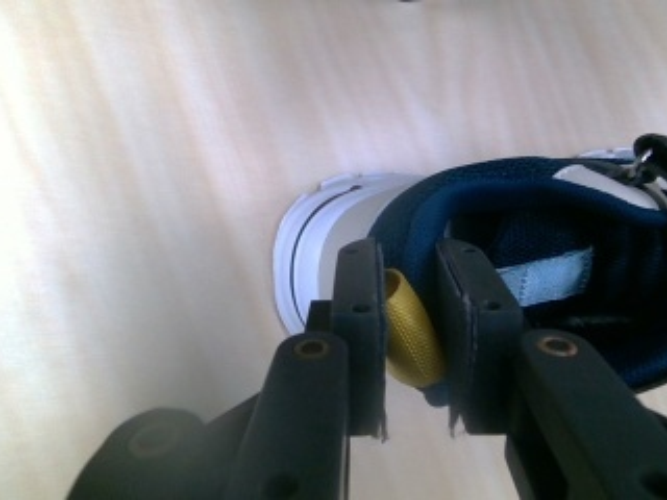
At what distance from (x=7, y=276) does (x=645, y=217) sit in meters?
0.225

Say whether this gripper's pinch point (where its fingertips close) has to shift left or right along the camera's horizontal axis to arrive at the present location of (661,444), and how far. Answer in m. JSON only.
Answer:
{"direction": "right", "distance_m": 0.020}

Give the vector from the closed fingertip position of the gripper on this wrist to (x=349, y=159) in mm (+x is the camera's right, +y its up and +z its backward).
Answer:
(-10, 46, -87)

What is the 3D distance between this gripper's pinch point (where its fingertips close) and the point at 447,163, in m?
0.107

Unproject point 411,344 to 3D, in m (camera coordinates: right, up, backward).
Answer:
(0.016, -0.019, -0.089)

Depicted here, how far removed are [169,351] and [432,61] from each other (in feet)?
0.558

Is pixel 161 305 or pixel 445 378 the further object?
pixel 161 305

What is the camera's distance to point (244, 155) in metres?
0.195

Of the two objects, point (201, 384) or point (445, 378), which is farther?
point (201, 384)

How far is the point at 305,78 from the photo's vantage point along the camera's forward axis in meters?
0.195

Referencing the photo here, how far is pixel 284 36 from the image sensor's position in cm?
19.4

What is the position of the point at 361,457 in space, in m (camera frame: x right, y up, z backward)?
(0.013, -0.094, -0.204)

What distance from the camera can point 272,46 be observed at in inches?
7.62

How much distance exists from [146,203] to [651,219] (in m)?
0.178

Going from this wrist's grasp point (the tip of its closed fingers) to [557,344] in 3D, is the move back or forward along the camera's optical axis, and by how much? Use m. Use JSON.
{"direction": "back", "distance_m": 0.043}

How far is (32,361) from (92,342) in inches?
0.95

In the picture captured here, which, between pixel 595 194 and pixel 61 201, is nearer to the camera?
pixel 595 194

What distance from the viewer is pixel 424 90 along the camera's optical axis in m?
0.199

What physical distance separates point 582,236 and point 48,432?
0.215 meters

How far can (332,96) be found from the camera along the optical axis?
19.6 centimetres

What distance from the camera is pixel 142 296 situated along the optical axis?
7.68 inches

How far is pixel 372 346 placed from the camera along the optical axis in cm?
7.5

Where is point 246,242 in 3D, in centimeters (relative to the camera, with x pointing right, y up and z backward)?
(-3.6, 0.3, -19.7)

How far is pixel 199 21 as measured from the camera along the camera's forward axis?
0.627 feet
